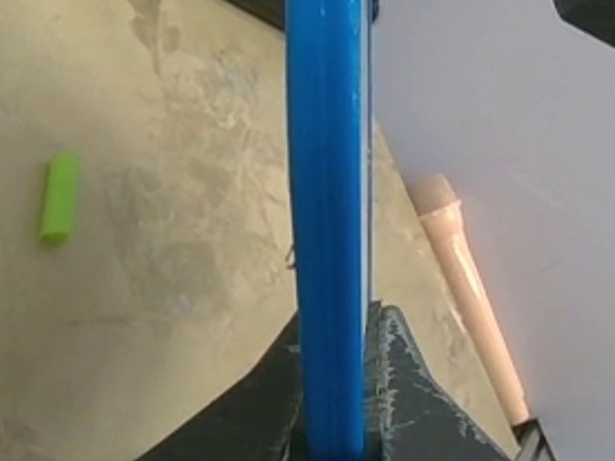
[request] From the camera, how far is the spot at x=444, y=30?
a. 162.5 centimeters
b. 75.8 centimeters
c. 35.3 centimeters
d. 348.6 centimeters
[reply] b.
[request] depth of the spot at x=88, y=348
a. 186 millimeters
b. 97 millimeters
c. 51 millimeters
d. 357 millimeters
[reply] d.
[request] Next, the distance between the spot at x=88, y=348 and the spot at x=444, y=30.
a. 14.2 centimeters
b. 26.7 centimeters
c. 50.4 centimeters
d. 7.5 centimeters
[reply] c.
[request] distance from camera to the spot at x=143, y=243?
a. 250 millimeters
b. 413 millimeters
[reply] b.
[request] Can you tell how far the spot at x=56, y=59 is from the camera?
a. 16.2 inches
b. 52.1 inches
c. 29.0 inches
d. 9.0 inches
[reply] a.
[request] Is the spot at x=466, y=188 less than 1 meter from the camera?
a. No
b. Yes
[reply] b.
